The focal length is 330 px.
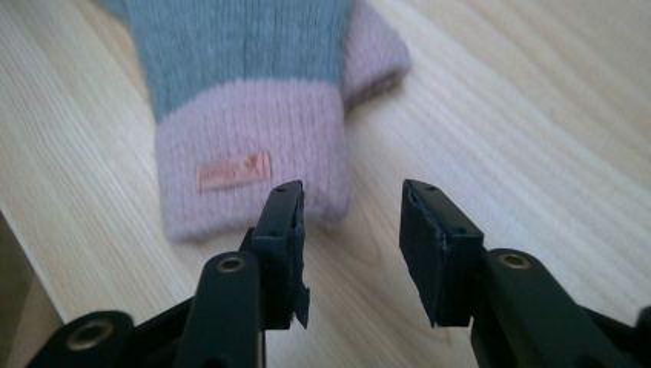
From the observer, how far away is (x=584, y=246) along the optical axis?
135mm

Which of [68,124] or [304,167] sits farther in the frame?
[68,124]

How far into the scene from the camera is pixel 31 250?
148 millimetres

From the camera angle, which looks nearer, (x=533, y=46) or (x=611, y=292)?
(x=611, y=292)

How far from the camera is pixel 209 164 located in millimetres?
135

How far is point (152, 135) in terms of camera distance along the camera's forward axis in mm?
158

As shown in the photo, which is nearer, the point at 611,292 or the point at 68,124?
the point at 611,292

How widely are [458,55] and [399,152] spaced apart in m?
0.056

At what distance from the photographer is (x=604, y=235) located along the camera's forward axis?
0.444 ft

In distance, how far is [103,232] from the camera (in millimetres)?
148

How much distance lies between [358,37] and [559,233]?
12.0 centimetres

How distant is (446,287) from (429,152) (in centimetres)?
8.6

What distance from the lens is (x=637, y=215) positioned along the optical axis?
13.6 centimetres

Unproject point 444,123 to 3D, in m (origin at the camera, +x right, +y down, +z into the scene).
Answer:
(0.054, -0.027, 0.150)

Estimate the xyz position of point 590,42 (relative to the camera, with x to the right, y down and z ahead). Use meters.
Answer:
(0.124, -0.066, 0.155)

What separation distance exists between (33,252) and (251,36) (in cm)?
13.6

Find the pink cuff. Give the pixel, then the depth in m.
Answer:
[244, 144], 0.133 m

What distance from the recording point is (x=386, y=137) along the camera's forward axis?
15.0 centimetres
